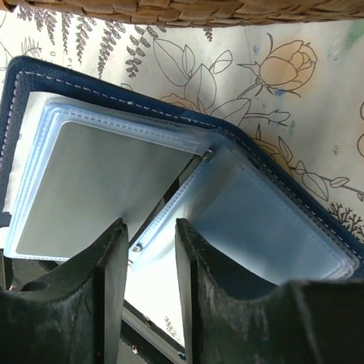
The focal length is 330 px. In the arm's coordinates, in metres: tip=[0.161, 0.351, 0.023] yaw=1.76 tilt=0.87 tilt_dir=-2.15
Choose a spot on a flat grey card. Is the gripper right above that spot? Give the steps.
Flat grey card: at (93, 182)
Spot straight below the gripper: (155, 224)
Gap right in the picture ~ -0.005 m
Gap up in the picture ~ 0.026 m
Picture right, in the arm's axes = (cos(yaw), sin(yaw)) = (cos(1.76), sin(1.76)) = (-0.188, 0.982)
Picture up, in the arm's axes = (-sin(yaw), cos(yaw)) = (-0.982, -0.188)
Move = gap right * picture right + gap up * picture up = -0.005 * (-0.188, 0.982) + 0.026 * (-0.982, -0.188) = (-0.025, -0.010) m
New position = tip + move = (0.161, 0.351) + (-0.025, -0.010) = (0.136, 0.341) m
Length of the move = sqrt((-0.025)**2 + (-0.010)**2) = 0.027 m
Lined up (within 0.02 m)? 0.027 >= 0.02, so no
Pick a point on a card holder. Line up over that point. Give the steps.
Card holder: at (276, 220)
Spot straight below the gripper: (155, 224)
Gap right in the picture ~ 0.052 m
Gap up in the picture ~ 0.015 m
Picture right, in the arm's axes = (cos(yaw), sin(yaw)) = (cos(1.76), sin(1.76)) = (-0.188, 0.982)
Picture up, in the arm's axes = (-sin(yaw), cos(yaw)) = (-0.982, -0.188)
Move = gap right * picture right + gap up * picture up = 0.052 * (-0.188, 0.982) + 0.015 * (-0.982, -0.188) = (-0.025, 0.048) m
New position = tip + move = (0.161, 0.351) + (-0.025, 0.048) = (0.136, 0.399) m
Length of the move = sqrt((-0.025)**2 + 0.048**2) = 0.054 m
Lined up before the move (within 0.02 m)? 0.054 >= 0.02, so no
